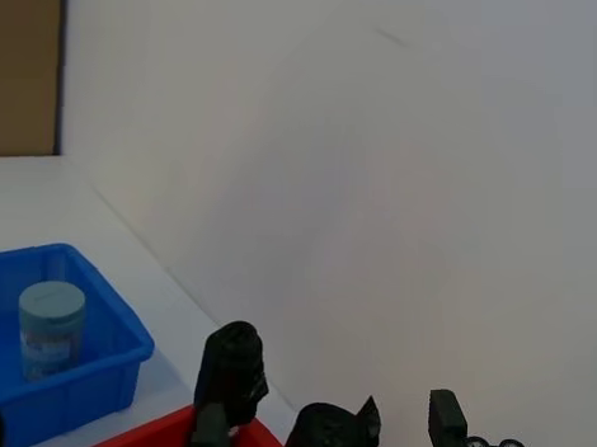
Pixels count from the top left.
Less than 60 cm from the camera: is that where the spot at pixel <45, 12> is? No
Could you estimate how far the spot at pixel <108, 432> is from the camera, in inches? 16.6 in
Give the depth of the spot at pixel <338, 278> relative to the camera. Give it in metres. 0.431 m
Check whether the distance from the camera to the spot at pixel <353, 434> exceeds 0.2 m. Yes
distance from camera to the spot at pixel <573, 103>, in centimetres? 28.4 cm
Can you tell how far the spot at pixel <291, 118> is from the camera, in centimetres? 45.3 cm
